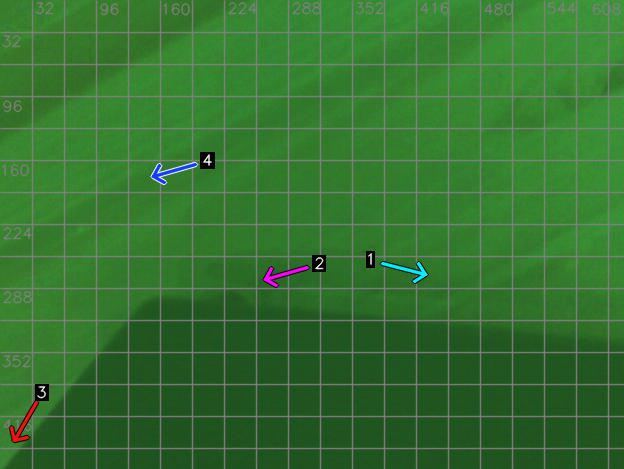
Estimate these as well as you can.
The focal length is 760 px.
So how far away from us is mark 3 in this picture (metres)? I'd estimate 0.308 m.
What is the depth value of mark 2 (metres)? Mark 2 sits about 0.297 m away.
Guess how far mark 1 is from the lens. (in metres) That's 0.287 m.
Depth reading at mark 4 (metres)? Around 0.306 m.
